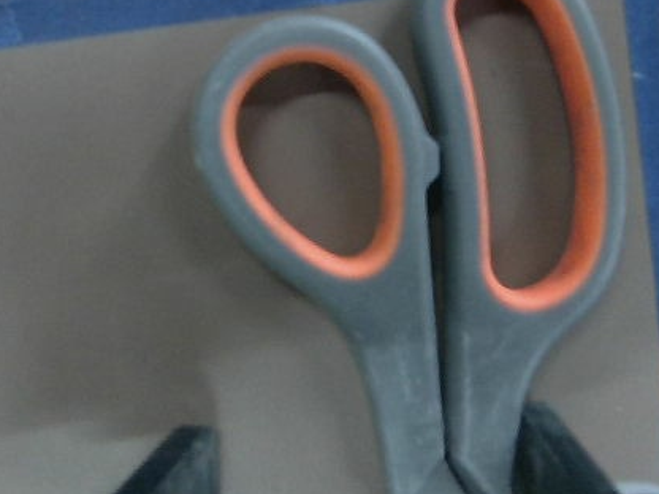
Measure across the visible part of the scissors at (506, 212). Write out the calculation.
Actual span ≈ 6.6 cm
Endpoints: (327, 311), (621, 149)
Apparent span = √((621 − 327)² + (311 − 149)²) = 336 px
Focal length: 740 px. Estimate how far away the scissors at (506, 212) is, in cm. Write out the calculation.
Distance from the camera = focal length × actual span / apparent span = 740 × 6.6 / 336 = 14.5 cm
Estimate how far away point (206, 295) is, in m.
0.142
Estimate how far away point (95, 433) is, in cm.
14.0
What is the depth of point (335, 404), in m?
0.145
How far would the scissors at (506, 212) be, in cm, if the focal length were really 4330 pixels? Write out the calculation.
Distance from the camera = focal length × actual span / apparent span = 4330 × 6.6 / 336 = 85.1 cm
